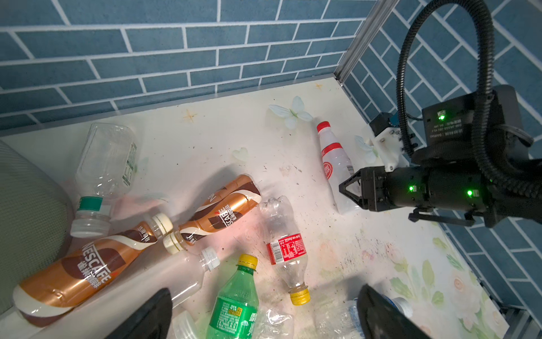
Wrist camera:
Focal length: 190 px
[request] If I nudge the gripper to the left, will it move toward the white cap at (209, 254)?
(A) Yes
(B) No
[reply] A
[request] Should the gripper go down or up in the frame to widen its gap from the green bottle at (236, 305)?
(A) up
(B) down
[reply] A
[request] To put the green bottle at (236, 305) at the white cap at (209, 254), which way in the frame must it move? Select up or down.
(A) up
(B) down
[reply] A
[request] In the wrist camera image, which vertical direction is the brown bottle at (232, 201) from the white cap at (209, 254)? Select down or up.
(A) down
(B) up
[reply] B
